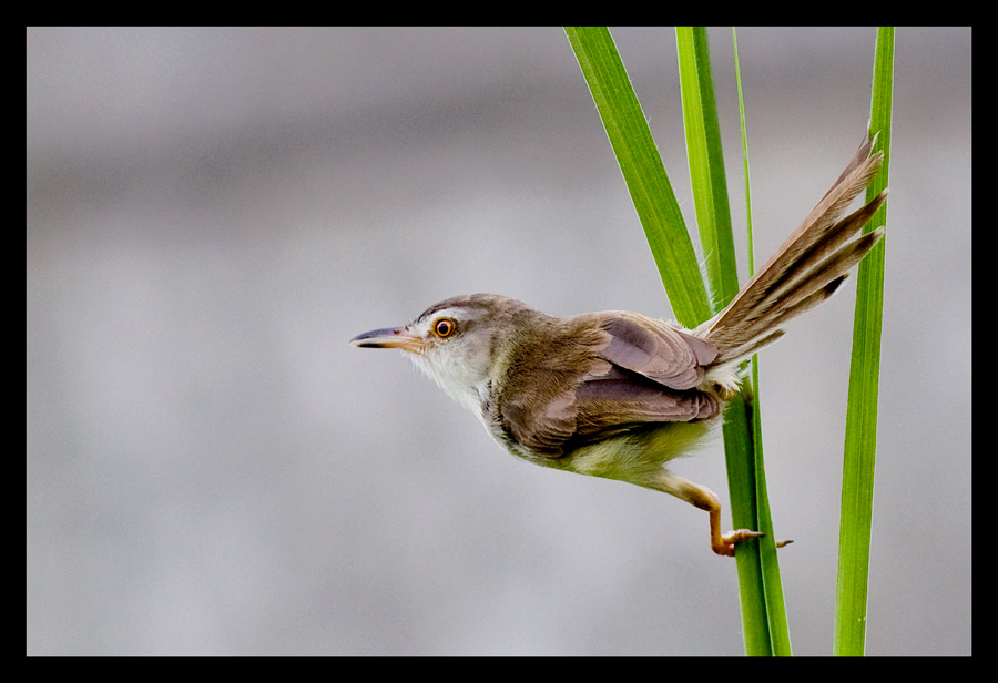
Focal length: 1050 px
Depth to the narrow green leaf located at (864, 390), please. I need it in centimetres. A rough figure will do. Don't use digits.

twenty-two centimetres

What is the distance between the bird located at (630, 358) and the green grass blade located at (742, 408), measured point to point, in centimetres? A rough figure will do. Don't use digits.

three centimetres

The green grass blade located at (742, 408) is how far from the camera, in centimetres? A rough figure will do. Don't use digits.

twenty-three centimetres

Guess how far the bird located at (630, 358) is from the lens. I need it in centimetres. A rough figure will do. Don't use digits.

twenty-three centimetres

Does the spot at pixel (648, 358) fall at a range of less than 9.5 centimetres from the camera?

no

